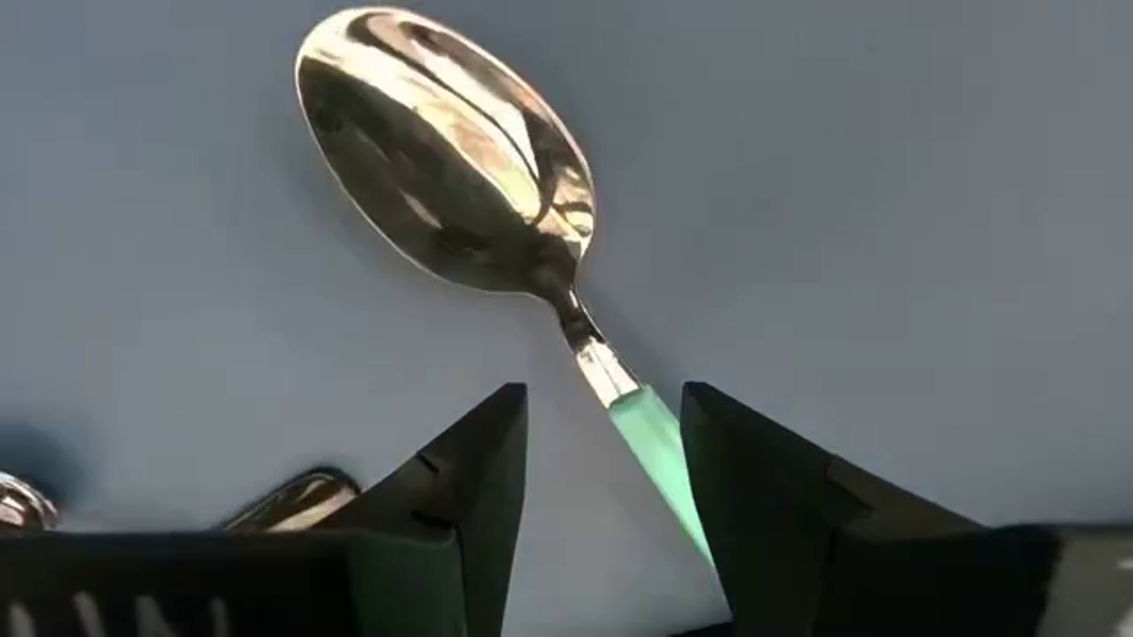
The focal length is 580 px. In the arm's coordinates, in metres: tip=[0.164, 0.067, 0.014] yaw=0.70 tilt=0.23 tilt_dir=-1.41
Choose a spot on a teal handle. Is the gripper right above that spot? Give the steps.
Teal handle: at (647, 434)
Spot straight below the gripper: (623, 347)
Error right in the picture ~ 0.007 m
Error up in the picture ~ -0.020 m
Picture right, in the arm's axes = (cos(yaw), sin(yaw)) = (cos(0.70), sin(0.70)) = (0.765, 0.644)
Picture up, in the arm's axes = (-sin(yaw), cos(yaw)) = (-0.644, 0.765)
Move = error right * picture right + error up * picture up = 0.007 * (0.765, 0.644) + (-0.020) * (-0.644, 0.765) = (0.018, -0.011) m
Goal = tip + move = (0.164, 0.067) + (0.018, -0.011) = (0.182, 0.056) m
Distance to move = sqrt(0.018**2 + (-0.011)**2) = 0.021 m
Lined up (within 0.02 m)? 0.021 >= 0.02, so no
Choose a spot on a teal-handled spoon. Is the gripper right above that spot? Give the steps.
Teal-handled spoon: at (452, 151)
Spot straight below the gripper: (623, 347)
Error right in the picture ~ -0.034 m
Error up in the picture ~ 0.044 m
Picture right, in the arm's axes = (cos(yaw), sin(yaw)) = (cos(0.70), sin(0.70)) = (0.765, 0.644)
Picture up, in the arm's axes = (-sin(yaw), cos(yaw)) = (-0.644, 0.765)
Move = error right * picture right + error up * picture up = -0.034 * (0.765, 0.644) + 0.044 * (-0.644, 0.765) = (-0.054, 0.012) m
Goal = tip + move = (0.164, 0.067) + (-0.054, 0.012) = (0.110, 0.079) m
Distance to move = sqrt((-0.054)**2 + 0.012**2) = 0.055 m
Lined up (within 0.02 m)? 0.055 >= 0.02, so no
